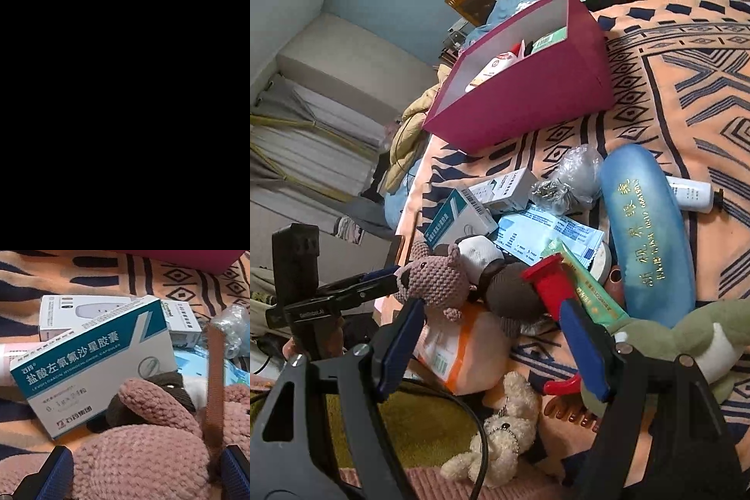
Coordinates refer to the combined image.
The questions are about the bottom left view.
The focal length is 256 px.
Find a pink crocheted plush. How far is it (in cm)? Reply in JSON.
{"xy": [141, 464], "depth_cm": 11.9}
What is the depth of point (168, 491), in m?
0.117
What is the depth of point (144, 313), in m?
0.178
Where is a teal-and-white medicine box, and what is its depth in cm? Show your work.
Pixel: (96, 364)
Opposite edges: (28, 402), (166, 326)
Span in the image = sqrt((166 - 28)**2 + (402 - 326)**2) = 158 px
Real span ~ 11.5 cm
Depth = focal length * real span / span in the image = 256 * 11.5 / 158 = 18.6 cm
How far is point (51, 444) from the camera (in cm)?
19.0
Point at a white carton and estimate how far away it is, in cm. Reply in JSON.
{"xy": [79, 312], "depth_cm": 20.2}
